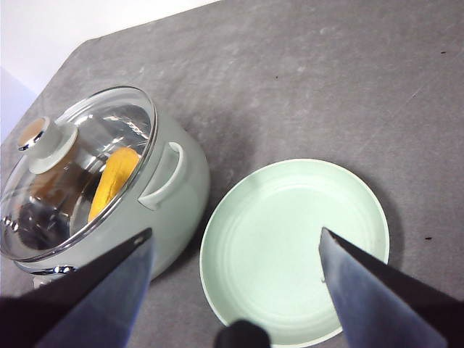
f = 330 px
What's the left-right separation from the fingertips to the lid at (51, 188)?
Roughly 26.4 cm left.

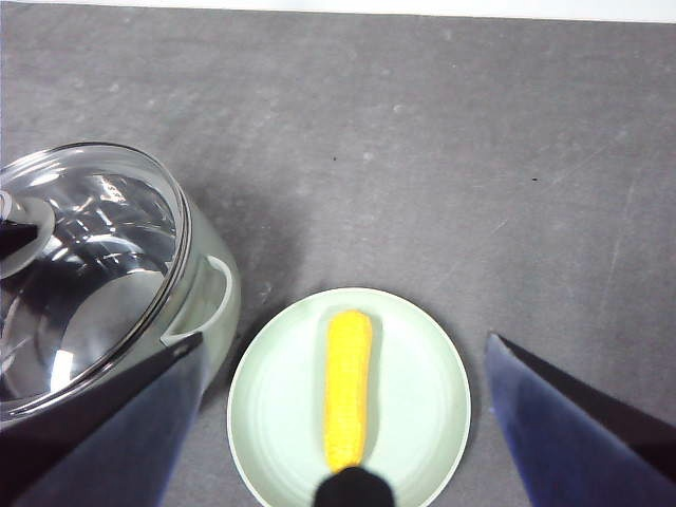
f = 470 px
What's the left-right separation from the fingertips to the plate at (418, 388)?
Roughly 6.2 cm right.

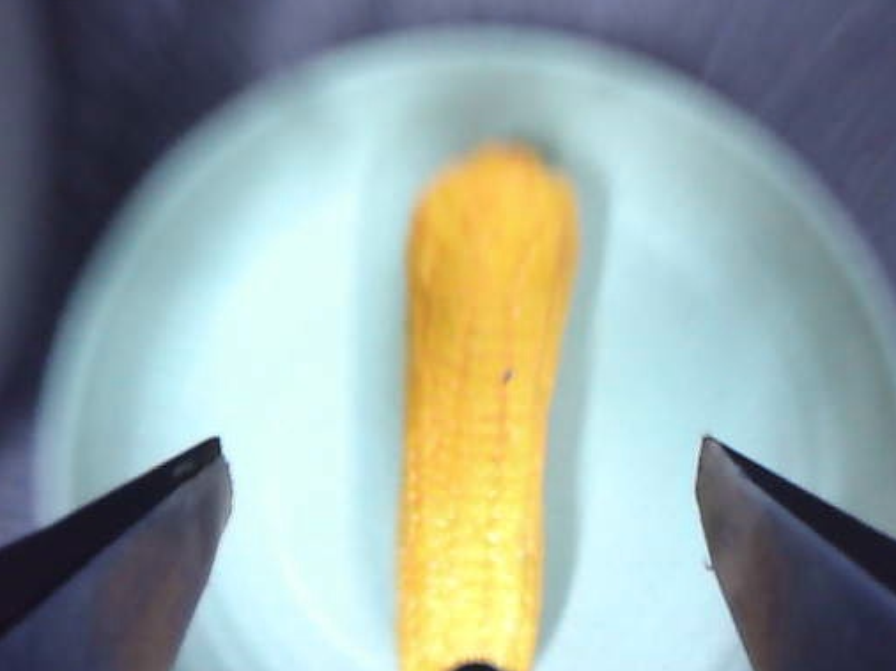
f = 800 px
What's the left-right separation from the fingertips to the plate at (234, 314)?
Roughly 5.9 cm left.

